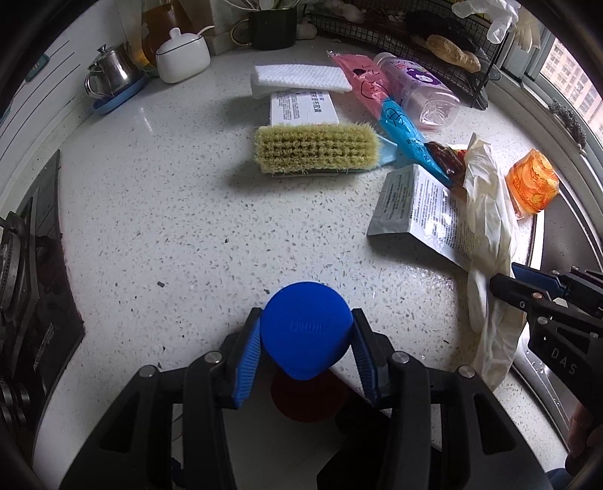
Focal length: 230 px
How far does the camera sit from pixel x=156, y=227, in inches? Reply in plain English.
The camera sees pixel x=156, y=227 at a depth of 6.0 in.
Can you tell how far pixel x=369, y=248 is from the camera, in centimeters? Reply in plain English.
Seen from the camera, pixel x=369, y=248 lies at a depth of 14.7 cm.
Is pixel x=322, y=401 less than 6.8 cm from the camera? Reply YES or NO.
NO.
